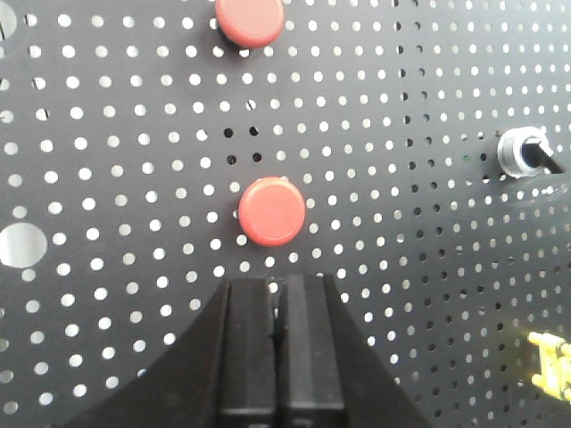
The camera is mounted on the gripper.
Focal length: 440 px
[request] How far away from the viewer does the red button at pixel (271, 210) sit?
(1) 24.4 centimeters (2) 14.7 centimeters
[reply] 1
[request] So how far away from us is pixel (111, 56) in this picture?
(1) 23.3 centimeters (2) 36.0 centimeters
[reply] 1
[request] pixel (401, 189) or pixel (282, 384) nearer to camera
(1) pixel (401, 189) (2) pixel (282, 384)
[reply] 2
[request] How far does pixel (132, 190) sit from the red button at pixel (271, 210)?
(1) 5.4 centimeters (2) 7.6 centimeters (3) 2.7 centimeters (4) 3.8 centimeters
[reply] 2
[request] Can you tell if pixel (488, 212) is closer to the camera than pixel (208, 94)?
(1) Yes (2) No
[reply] 2
